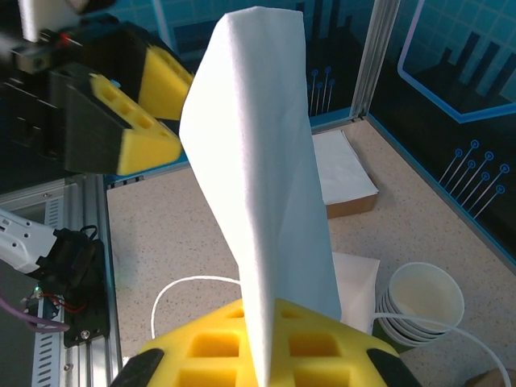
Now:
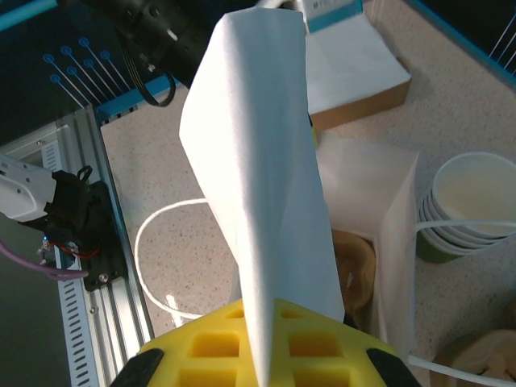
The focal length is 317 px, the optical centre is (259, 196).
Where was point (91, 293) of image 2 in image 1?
[68, 349]
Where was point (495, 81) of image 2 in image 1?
[442, 203]
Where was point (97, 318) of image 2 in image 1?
[70, 376]
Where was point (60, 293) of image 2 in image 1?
[36, 345]
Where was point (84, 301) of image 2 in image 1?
[59, 357]
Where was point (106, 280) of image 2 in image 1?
[86, 337]
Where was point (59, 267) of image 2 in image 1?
[40, 317]
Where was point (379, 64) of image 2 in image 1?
[354, 177]
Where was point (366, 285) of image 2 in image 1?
hidden
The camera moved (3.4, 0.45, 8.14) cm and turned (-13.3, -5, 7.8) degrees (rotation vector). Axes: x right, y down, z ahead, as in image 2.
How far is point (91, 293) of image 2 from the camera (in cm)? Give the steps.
In image 1: (68, 349)
Lens distortion: small
Corrected for the turn = (68, 349) rotated by (13.3, 5, -7.8) degrees = (132, 281)
Parallax in x = 132 - 91 = 41 px
Pixels from centre = 132 - 259 = -127 px
Depth = (focal length × move right - pixels from centre × move ahead) / parallax = (317 × 3.4 - (-127) × 8.14) / 41 = (1077.8 - (-1033.78)) / 41 = 2111.58 / 41 = 51.5 cm
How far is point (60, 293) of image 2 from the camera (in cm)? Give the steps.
In image 1: (36, 345)
Lens distortion: small
Corrected for the turn = (36, 345) rotated by (13.3, 5, -7.8) degrees = (105, 281)
Parallax in x = 105 - 60 = 45 px
Pixels from centre = 105 - 259 = -154 px
Depth = (focal length × move right - pixels from centre × move ahead) / parallax = (317 × 3.4 - (-154) × 8.14) / 45 = (1077.8 - (-1253.56)) / 45 = 2331.36 / 45 = 51.8 cm
